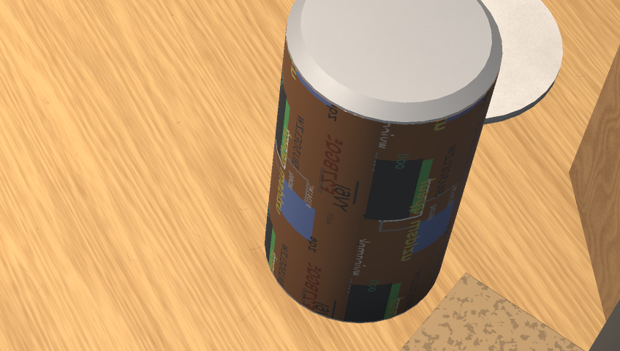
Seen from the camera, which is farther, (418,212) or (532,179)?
(532,179)

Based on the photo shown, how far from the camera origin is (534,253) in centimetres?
50.7

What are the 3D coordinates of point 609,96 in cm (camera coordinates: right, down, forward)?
(10.8, -2.9, 48.3)

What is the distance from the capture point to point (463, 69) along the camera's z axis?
15.56 inches

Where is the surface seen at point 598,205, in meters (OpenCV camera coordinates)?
(0.107, 0.011, 0.497)

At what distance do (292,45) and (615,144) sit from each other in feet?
0.463

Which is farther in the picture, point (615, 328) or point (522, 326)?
point (522, 326)

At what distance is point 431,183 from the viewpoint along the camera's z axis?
1.365 ft

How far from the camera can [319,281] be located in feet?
1.514

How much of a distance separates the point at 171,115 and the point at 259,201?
0.053 meters

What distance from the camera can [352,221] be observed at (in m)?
0.429

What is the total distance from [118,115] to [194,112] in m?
0.030

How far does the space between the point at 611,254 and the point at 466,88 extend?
12.4 cm

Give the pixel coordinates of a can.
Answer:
(374,148)

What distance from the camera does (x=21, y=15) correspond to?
1.829 feet

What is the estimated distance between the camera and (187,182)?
51.3 centimetres

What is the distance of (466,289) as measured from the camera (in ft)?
1.538

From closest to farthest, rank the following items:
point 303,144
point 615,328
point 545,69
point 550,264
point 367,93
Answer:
point 615,328
point 367,93
point 303,144
point 550,264
point 545,69
